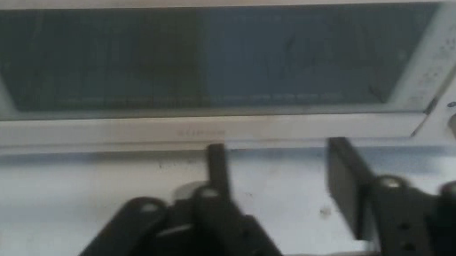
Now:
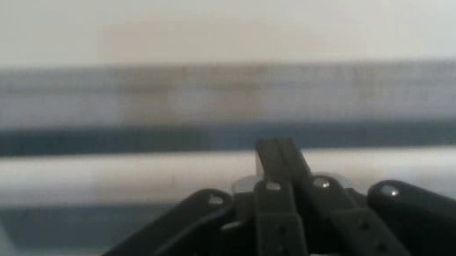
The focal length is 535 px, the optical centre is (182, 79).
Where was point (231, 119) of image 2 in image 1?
out of view
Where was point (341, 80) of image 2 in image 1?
out of view
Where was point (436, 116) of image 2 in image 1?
out of view
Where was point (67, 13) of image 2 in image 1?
out of view
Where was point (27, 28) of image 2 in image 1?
out of view
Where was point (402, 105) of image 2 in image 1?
out of view
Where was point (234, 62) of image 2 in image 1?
out of view
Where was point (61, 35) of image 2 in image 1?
out of view
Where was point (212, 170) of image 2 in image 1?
out of view
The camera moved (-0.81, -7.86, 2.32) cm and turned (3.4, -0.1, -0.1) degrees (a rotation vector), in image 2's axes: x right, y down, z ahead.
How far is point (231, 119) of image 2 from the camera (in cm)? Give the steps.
Match in image 1: out of view, so can't triangulate
Estimated depth ≈ 29.3 cm
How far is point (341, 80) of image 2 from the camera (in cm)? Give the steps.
Match in image 1: out of view, so can't triangulate
Estimated depth ≈ 27.6 cm
